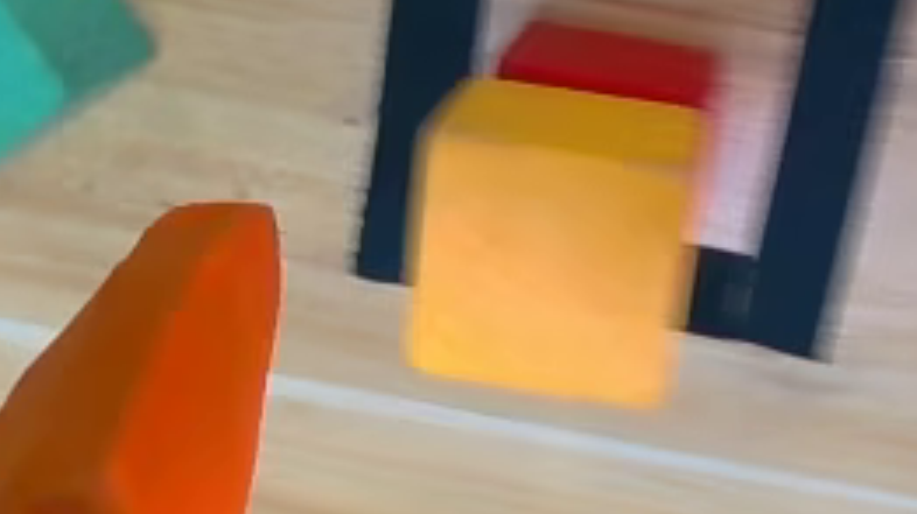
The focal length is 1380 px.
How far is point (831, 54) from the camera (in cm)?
27.2
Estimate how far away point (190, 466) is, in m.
0.11
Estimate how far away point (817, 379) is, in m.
0.29
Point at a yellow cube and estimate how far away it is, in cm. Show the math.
Location: (547, 267)
Endpoints: (531, 388), (570, 94)
Span in pixels = √((570 - 531)² + (388 - 94)²) = 297 px
Physical span ≈ 4.8 cm
Distance from the camera = focal length × physical span / span in pixels = 1380 × 4.8 / 297 = 22.3 cm
